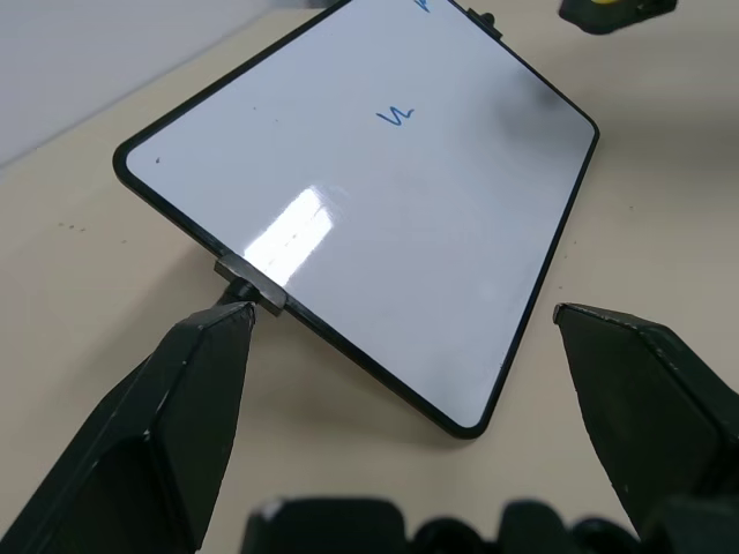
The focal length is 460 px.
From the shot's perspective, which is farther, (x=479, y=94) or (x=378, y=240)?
(x=479, y=94)

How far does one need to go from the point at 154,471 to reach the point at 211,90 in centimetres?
18.4

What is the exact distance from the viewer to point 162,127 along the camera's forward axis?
18.2 centimetres

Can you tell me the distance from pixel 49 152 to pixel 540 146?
523 millimetres

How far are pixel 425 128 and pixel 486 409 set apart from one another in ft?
0.52

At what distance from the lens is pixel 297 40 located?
240mm

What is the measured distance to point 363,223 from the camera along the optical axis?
21.2cm

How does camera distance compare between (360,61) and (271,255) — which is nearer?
(271,255)

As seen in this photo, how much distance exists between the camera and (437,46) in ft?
0.99

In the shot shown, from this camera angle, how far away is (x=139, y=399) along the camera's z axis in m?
0.06

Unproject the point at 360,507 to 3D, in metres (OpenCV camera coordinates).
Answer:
(-0.001, 0.026, 0.052)

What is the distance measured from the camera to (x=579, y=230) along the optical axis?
28.5cm

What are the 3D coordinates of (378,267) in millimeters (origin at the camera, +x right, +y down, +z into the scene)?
(4, -6, 206)

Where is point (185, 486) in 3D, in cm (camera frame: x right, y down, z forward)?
(-2.7, 3.0, 6.5)

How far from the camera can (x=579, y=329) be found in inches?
3.73

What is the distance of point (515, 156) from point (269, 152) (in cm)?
16.4

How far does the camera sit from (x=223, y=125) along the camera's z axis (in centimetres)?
19.6

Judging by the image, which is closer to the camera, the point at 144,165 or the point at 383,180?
the point at 144,165

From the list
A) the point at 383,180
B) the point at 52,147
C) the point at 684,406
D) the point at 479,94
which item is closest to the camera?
the point at 684,406

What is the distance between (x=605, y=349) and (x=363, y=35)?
0.25 meters

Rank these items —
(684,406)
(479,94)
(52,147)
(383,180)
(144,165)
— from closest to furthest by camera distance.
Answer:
(684,406), (144,165), (383,180), (479,94), (52,147)

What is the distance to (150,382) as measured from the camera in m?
0.06

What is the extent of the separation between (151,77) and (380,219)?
584 millimetres
